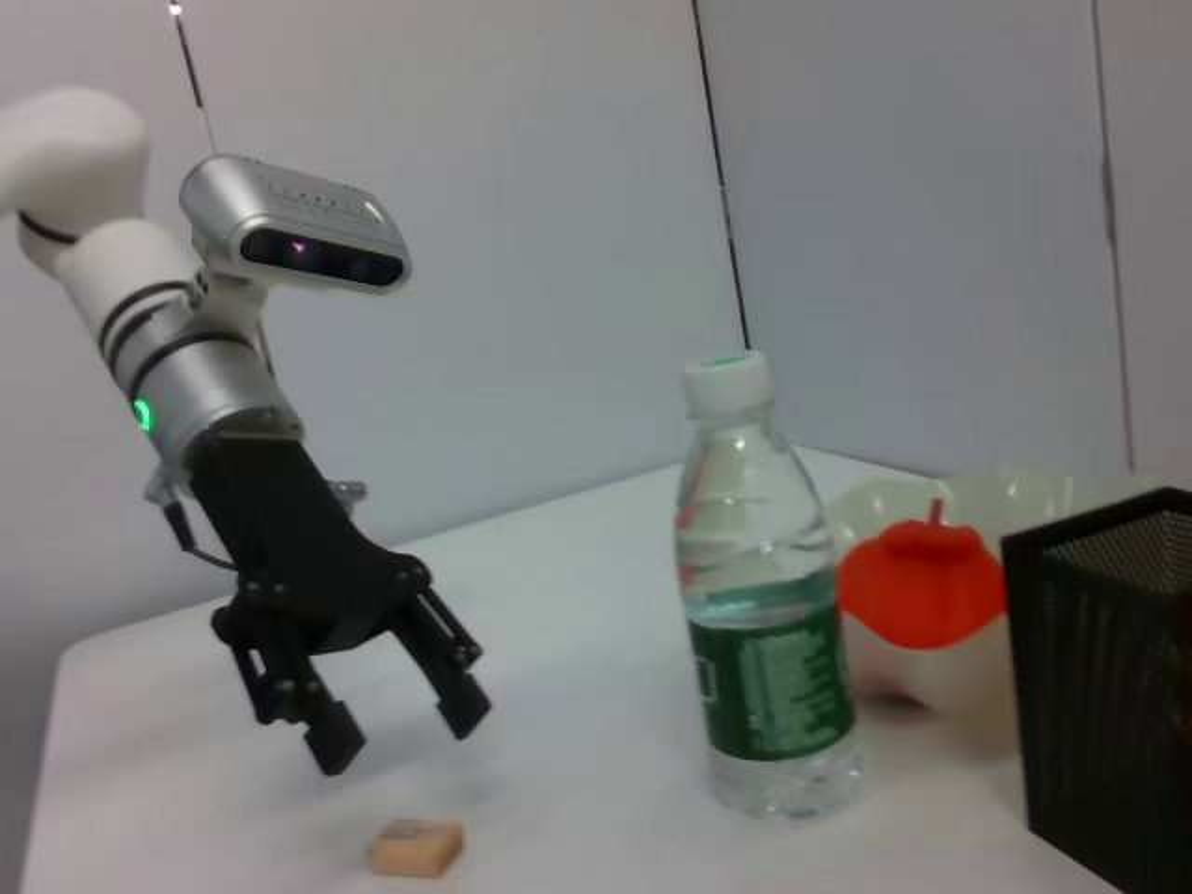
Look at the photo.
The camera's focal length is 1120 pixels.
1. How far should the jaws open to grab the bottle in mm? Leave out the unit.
56
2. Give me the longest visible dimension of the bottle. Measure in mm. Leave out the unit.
176
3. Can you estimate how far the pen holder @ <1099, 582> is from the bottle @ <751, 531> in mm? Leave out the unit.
119
